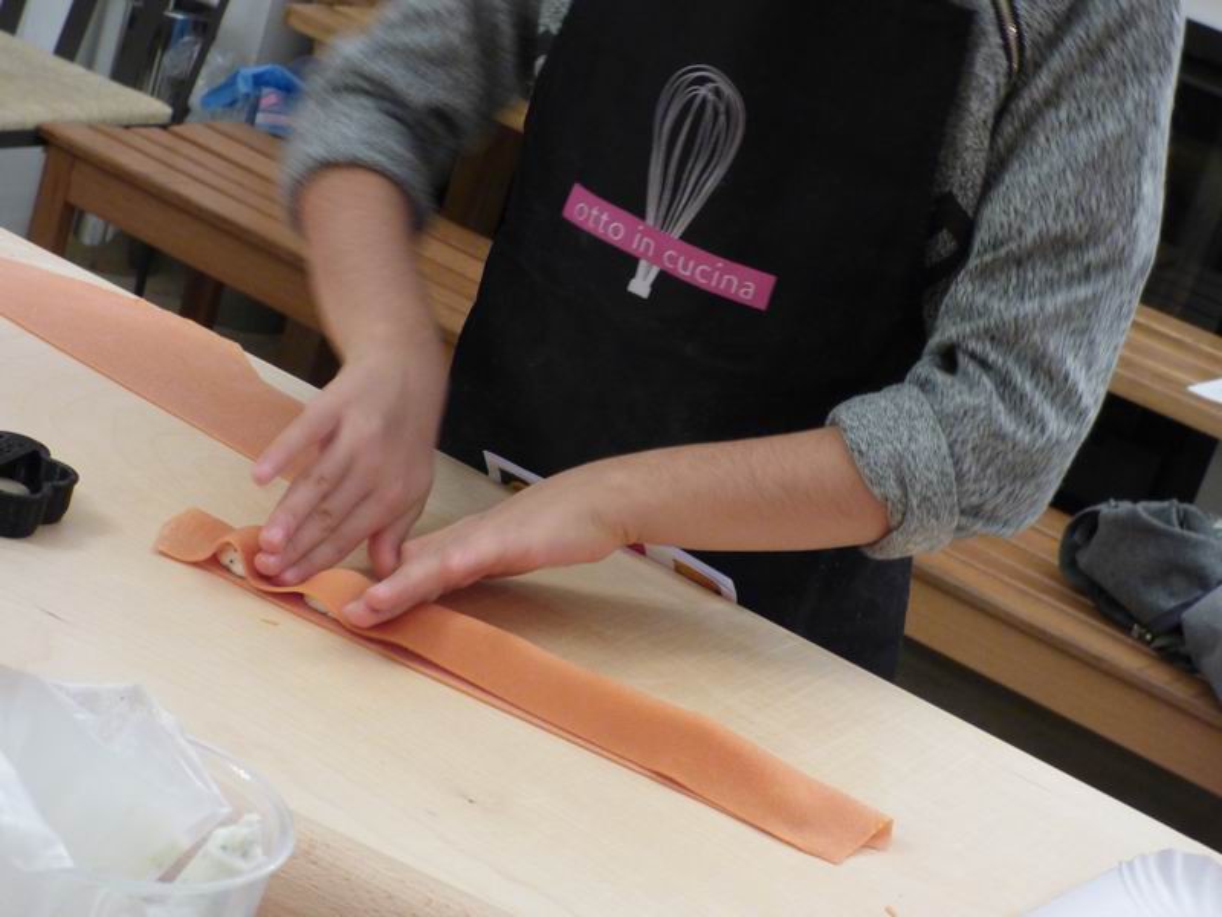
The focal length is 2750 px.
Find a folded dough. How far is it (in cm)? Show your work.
Location: (561, 699)
Edges: (164, 528), (885, 845)
Apparent span = sqrt((885 - 164)^2 + (845 - 528)^2) = 788 px
Real span ≈ 42.0 cm
Depth = focal length * real span / apparent span = 2750 * 42.0 / 788 = 146.6 cm
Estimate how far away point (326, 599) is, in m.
1.502
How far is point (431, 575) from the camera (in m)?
1.519
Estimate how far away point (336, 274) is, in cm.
175.3
